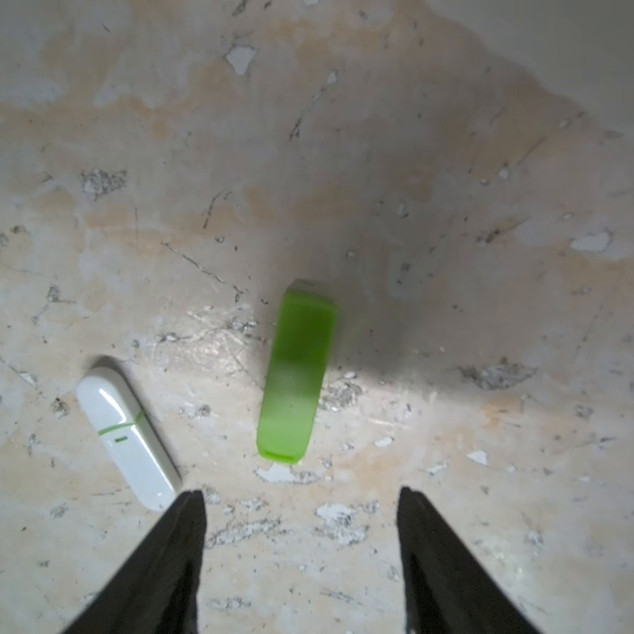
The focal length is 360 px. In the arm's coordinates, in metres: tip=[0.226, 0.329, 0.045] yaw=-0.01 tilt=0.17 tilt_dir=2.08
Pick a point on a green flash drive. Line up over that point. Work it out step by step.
Green flash drive: pixel (294, 374)
Spot straight below the gripper: (295, 445)
Offset right in the picture ≈ 0.000 m
Offset up in the picture ≈ 0.026 m
Picture right, in the arm's axes = (cos(yaw), sin(yaw)) = (cos(-0.01), sin(-0.01)) = (1.000, -0.010)
Picture up, in the arm's axes = (-sin(yaw), cos(yaw)) = (0.010, 1.000)
Move = offset right × picture right + offset up × picture up = 0.000 × (1.000, -0.010) + 0.026 × (0.010, 1.000) = (0.000, 0.026) m
Target = tip + move = (0.226, 0.329) + (0.000, 0.026) = (0.226, 0.355) m
Distance to move = √(0.000² + 0.026²) = 0.026 m
Lined up before the move (within 0.02 m)? 0.026 ≥ 0.02, so no
